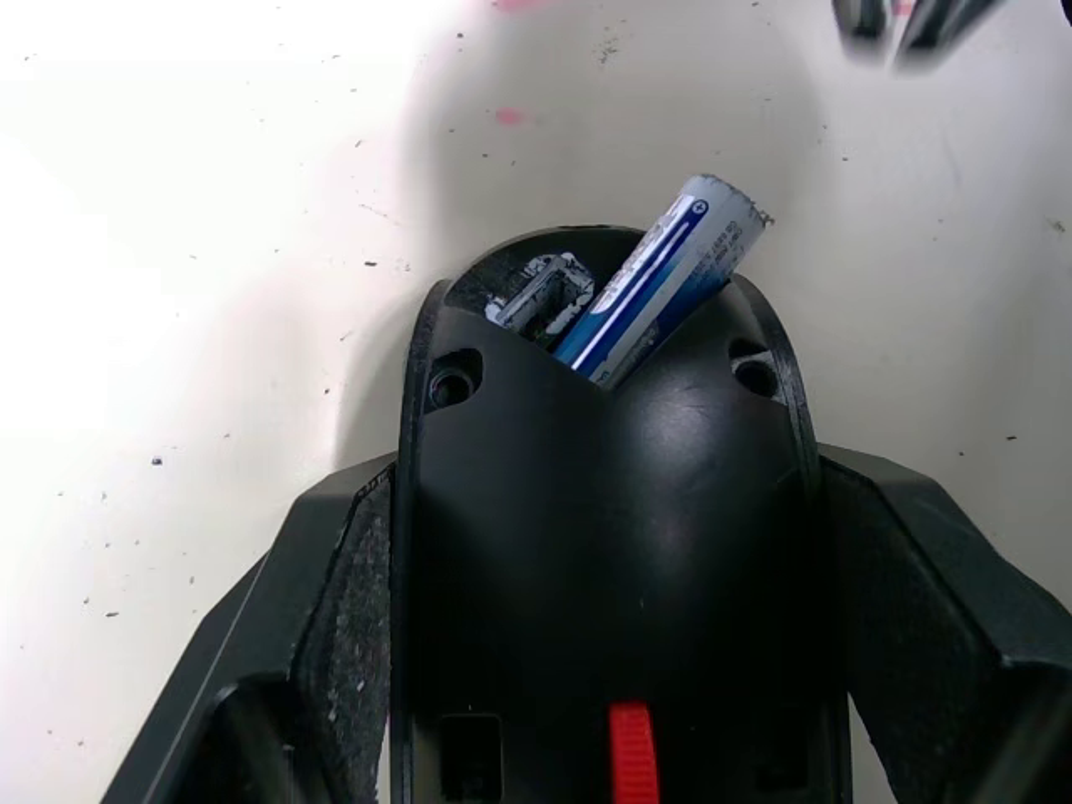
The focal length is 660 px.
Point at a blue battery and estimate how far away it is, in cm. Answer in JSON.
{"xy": [687, 258], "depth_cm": 9.6}
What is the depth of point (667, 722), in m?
0.07
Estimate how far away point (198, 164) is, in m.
0.14
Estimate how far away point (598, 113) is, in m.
0.14
